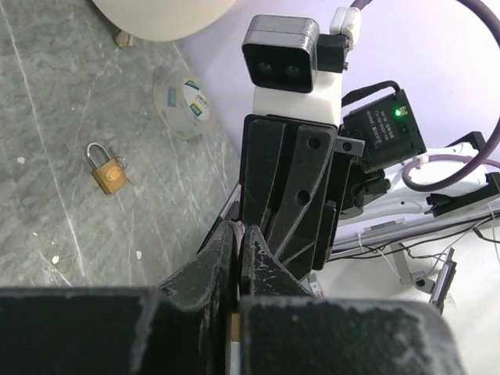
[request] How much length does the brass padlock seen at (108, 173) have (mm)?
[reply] 62
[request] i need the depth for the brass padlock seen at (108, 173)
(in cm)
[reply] 37.9
